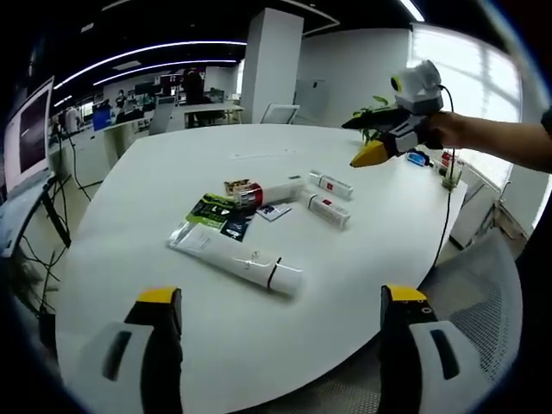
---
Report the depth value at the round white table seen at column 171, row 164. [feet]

1.6

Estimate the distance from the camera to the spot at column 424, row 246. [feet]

1.0

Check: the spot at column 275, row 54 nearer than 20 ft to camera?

yep

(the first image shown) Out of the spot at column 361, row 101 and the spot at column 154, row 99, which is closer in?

spot at column 361, row 101

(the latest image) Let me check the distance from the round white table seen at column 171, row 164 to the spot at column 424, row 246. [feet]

2.4

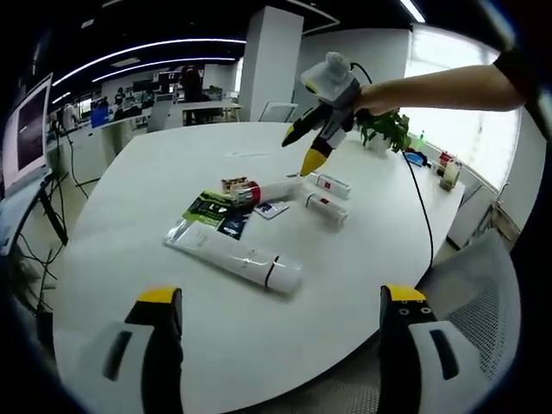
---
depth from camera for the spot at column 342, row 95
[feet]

0.7

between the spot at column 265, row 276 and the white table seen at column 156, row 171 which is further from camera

white table seen at column 156, row 171

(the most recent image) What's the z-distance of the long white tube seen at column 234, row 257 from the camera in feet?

0.7

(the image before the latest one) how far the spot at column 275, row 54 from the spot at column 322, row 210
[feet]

9.9

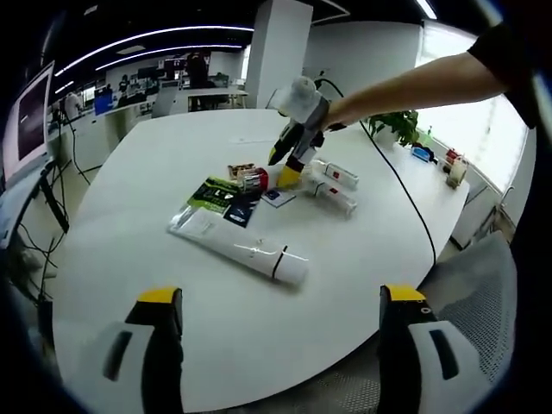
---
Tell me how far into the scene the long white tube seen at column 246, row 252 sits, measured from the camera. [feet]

0.7

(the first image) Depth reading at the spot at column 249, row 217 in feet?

1.1

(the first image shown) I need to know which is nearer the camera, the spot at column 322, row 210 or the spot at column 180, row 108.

spot at column 322, row 210

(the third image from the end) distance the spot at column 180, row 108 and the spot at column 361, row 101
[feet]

9.3

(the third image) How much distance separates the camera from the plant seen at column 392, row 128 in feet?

2.6

